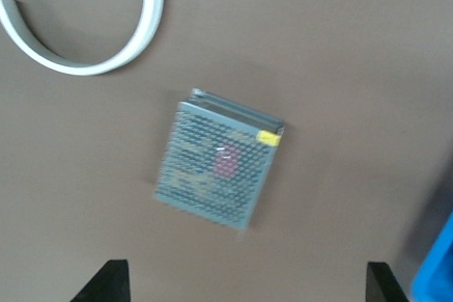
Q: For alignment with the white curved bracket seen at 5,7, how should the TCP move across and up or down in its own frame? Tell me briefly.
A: The gripper should go 9.8 inches left and 6.4 inches up.
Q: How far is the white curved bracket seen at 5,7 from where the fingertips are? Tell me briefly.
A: About 15.0 inches.
